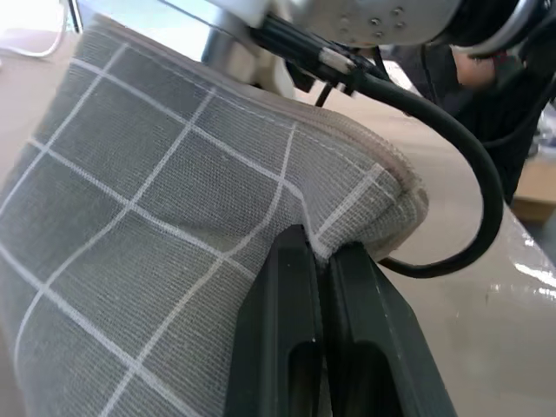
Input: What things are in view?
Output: A grey and white cloth, black gripper fingers, a black cable, parts of a robot arm, a pale table and a person in dark clothing in the background.
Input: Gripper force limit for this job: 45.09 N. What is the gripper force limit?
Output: The gripper force limit is 45.09 N.
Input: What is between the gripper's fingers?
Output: The edge of a cloth
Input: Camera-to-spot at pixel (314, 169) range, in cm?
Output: I'd estimate 8 cm.
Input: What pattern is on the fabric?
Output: White crossing lines on grey
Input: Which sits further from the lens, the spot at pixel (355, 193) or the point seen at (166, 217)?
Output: The point seen at (166, 217), by depth.
